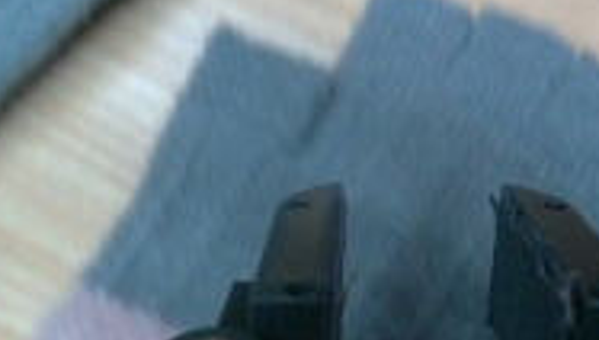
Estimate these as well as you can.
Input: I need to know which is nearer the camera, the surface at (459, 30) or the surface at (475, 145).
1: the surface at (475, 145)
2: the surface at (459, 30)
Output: 1
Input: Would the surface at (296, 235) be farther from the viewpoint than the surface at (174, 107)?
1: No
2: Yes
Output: 1
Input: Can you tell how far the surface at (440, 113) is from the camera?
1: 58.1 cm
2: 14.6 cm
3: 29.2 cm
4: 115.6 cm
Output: 2
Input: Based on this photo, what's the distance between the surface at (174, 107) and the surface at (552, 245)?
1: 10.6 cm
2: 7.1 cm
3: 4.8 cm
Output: 1
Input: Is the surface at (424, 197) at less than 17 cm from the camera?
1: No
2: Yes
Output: 2
